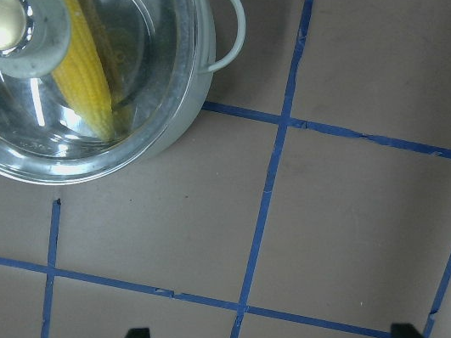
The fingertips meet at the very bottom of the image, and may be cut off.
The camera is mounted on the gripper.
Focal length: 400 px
**Find the left/right offset of the pot handle relative to the tips of the gripper.
a. 29 mm right b. 29 mm left**
b.

**How big is the sideways gap from the hand to the lid @ column 79, row 73, and which way?
a. 142 mm left b. 142 mm right**
a.

**What depth would a depth sensor at the camera report for the pot handle?
a. 334 mm b. 1240 mm c. 173 mm d. 644 mm**
a.

**After going 130 mm forward, am I still short of the lid @ column 79, row 73?
a. Yes b. No**
a.

